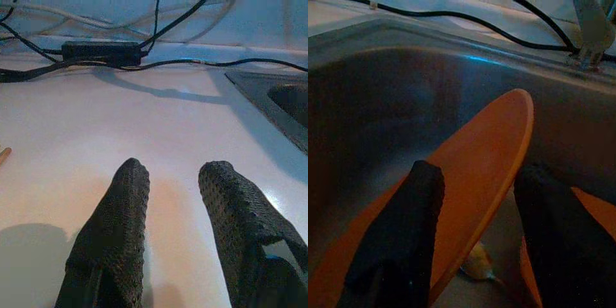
**Of the surface at 541,169 and the surface at 457,63, which lies nearer to the camera? Return JSON.**
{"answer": "surface at 541,169"}

**Depth reading at the surface at 560,84 (mm)? Return JSON.**
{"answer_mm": 280}

**Find the depth of the surface at 435,72. Measure in mm. Return JSON.**
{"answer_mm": 293}

**How much greater is the camera distance to the surface at 353,26 than to the surface at 542,177 (mm)? Return JSON.**
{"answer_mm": 193}

**camera to the surface at 473,84 distance pls
Measure in mm. Return JSON.**
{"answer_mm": 300}

